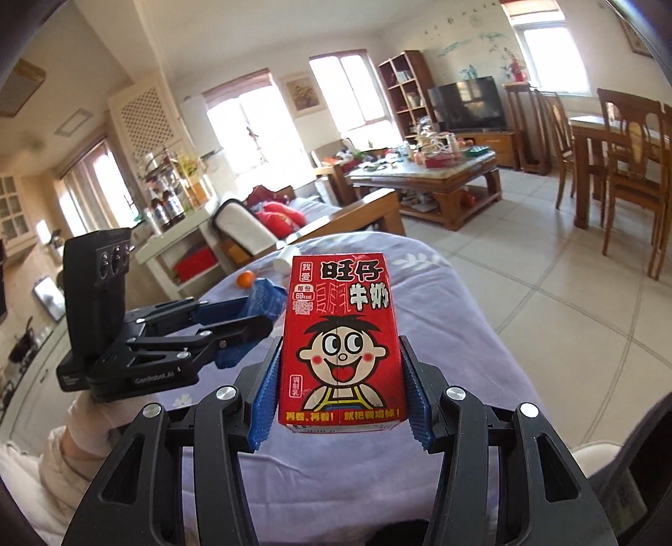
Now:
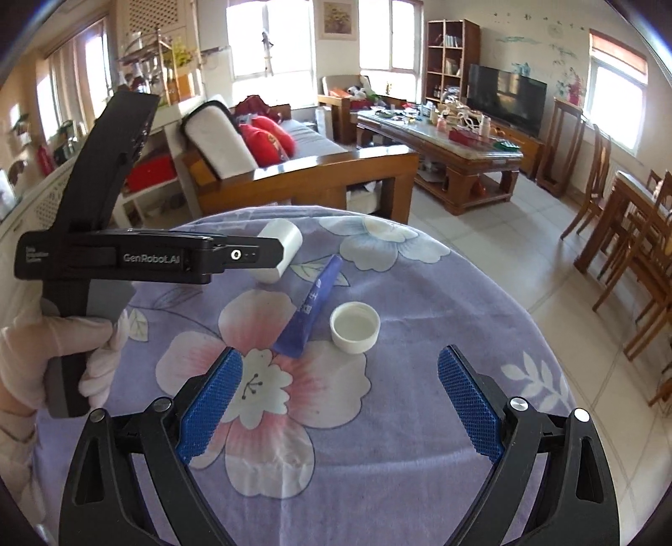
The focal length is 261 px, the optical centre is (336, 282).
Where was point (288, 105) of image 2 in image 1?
[290, 186]
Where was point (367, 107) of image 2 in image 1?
[356, 166]
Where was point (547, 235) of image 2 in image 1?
[543, 212]
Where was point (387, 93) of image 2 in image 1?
[370, 146]
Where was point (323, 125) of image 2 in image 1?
[326, 195]
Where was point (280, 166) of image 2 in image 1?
[294, 235]
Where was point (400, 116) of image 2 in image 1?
[384, 164]
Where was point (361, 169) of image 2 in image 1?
[356, 218]
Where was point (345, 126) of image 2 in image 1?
[344, 190]
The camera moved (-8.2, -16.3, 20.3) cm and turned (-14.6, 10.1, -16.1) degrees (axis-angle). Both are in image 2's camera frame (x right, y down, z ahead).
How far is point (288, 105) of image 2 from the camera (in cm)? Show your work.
In image 1: (290, 186)
Lens distortion: too large to triangulate
Depth by eye ~ 219.1 cm
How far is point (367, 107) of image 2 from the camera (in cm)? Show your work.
In image 1: (356, 166)
Lens distortion: too large to triangulate
Depth by eye ~ 237.5 cm
